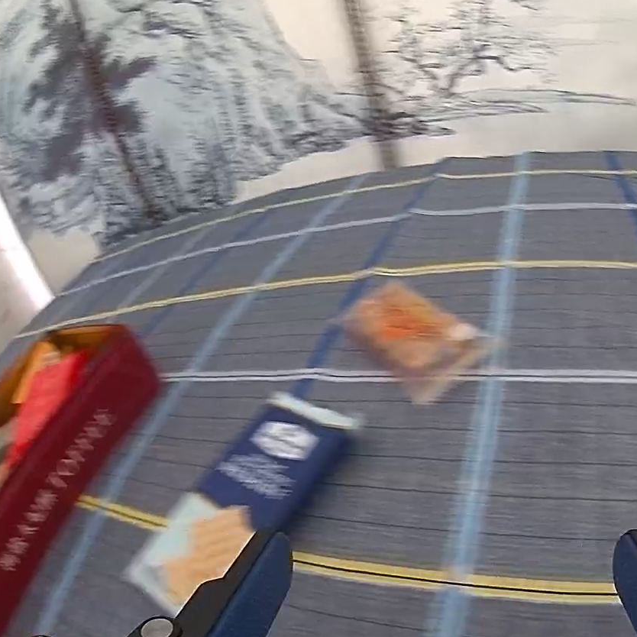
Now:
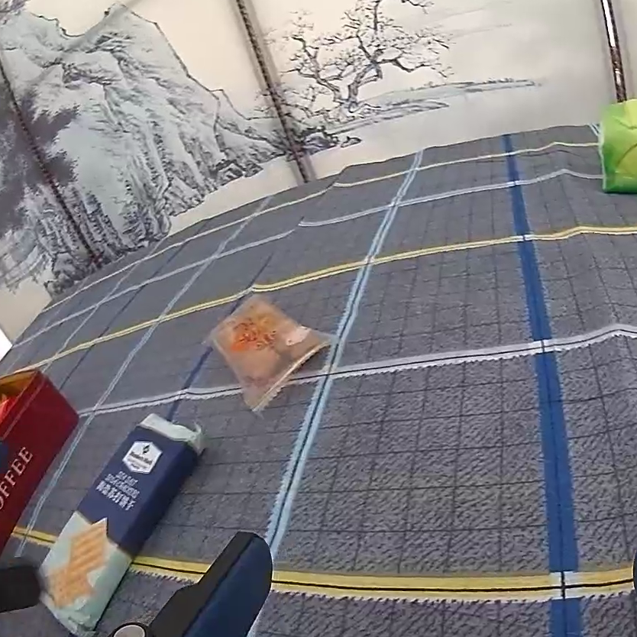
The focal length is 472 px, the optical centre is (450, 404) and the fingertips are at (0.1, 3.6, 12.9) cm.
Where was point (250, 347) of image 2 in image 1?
[404, 336]
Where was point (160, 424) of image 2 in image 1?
[299, 405]
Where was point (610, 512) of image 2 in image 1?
out of view
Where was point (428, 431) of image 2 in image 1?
[613, 446]
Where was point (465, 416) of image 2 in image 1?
out of view
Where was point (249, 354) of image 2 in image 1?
[404, 343]
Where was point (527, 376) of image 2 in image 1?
out of view
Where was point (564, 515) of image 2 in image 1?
out of view
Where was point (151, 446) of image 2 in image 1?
[298, 429]
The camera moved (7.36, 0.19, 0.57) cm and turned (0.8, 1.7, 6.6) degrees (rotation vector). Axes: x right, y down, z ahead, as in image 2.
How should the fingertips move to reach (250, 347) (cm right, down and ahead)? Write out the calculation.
In image 1: (404, 336)
Lens distortion: too large to triangulate
Estimated depth ≈ 23.7 cm
Right of the camera ≈ -10.7 cm
Down from the camera ≈ -3.1 cm
Offset = (right, down, depth) - fingertips = (-10.7, -3.1, 23.7) - (0.1, 3.6, 12.9) = (-10.8, -6.7, 10.8) cm
Between the fingers? no
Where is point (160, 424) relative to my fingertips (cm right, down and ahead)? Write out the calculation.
In image 1: (299, 405)
Lens distortion: too large to triangulate
Estimated depth ≈ 21.2 cm
Right of the camera ≈ -15.1 cm
Down from the camera ≈ 1.0 cm
Offset = (right, down, depth) - fingertips = (-15.1, 1.0, 21.2) - (0.1, 3.6, 12.9) = (-15.2, -2.6, 8.3) cm
Between the fingers? no
